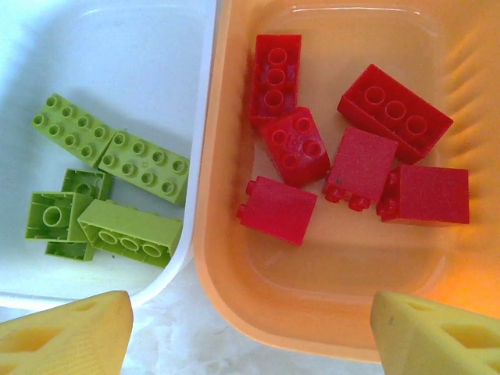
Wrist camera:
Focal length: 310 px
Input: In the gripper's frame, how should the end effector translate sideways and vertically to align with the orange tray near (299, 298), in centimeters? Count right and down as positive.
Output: +3.2, +7.6
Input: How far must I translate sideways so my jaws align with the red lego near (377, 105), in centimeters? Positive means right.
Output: +8.1
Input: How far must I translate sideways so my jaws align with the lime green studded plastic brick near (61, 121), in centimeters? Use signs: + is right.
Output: -14.0
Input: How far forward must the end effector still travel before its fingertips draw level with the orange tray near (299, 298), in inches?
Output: 3.1
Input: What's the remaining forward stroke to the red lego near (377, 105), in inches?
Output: 5.1
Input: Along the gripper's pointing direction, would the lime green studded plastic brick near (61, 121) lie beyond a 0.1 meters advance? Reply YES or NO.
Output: YES
